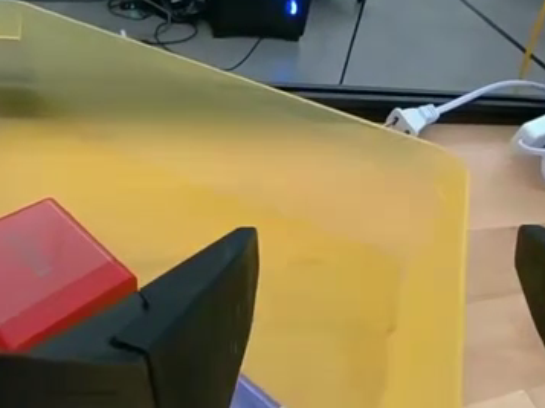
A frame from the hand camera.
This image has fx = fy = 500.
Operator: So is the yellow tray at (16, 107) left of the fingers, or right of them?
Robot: left
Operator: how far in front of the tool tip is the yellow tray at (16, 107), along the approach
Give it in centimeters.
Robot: 16 centimeters
